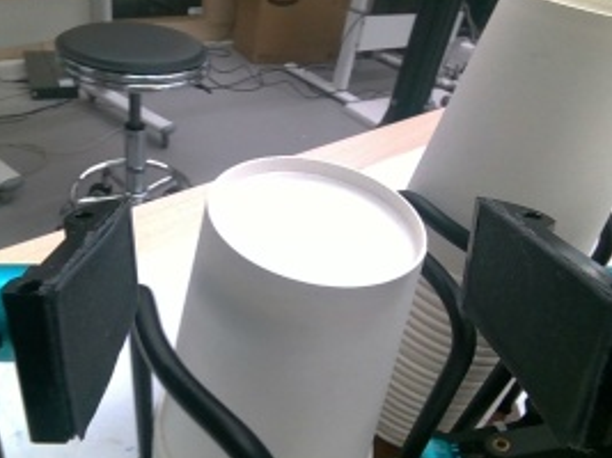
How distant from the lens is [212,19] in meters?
2.689

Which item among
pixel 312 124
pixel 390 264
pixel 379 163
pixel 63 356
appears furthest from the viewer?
pixel 312 124

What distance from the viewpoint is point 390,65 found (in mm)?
2841

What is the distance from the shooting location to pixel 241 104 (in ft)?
6.981

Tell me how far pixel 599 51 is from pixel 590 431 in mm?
102

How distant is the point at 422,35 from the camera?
1370 millimetres

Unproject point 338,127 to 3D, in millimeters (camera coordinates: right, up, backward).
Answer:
(129, 429, -2114)

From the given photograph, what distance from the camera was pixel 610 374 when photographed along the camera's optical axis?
0.074 metres

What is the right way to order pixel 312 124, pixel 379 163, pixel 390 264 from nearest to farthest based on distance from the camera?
pixel 390 264 → pixel 379 163 → pixel 312 124

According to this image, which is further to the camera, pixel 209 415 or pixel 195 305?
pixel 195 305

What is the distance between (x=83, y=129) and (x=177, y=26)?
1.172m

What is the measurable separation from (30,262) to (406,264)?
287 millimetres

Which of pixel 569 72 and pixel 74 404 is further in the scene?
pixel 569 72

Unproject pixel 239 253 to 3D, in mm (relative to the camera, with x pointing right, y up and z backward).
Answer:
(-14, -5, -105)

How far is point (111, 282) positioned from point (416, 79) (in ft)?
4.762

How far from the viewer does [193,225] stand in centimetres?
36.4

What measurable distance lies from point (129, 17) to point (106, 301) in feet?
9.080

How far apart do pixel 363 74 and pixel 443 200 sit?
261.8 cm

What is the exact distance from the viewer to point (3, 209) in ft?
4.229

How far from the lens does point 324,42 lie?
2671 millimetres

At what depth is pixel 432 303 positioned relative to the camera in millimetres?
189

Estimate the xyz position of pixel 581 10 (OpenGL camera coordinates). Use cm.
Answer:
(7.0, 5.6, -13.4)

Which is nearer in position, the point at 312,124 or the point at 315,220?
the point at 315,220
